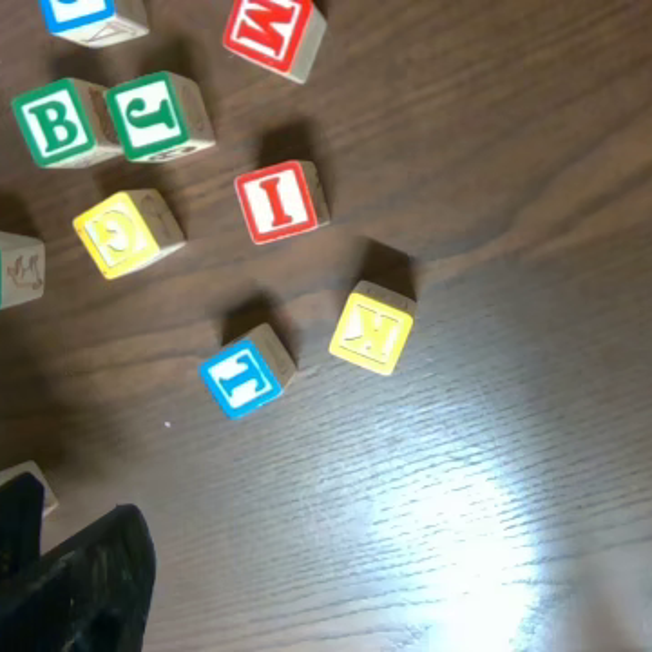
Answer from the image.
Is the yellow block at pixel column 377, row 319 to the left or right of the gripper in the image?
Left
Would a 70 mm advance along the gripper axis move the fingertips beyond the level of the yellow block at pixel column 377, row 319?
Nope
